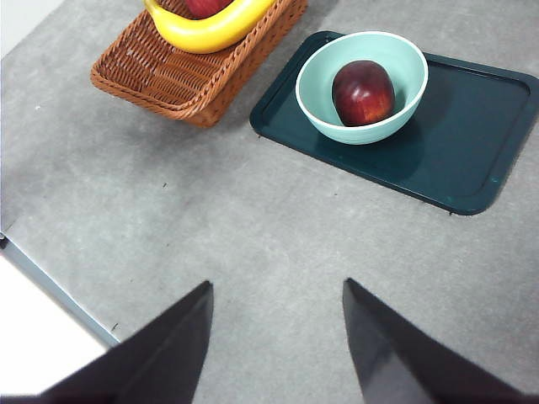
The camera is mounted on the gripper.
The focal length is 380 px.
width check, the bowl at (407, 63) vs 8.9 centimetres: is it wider Yep
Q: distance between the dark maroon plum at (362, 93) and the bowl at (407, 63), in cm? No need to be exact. 6 centimetres
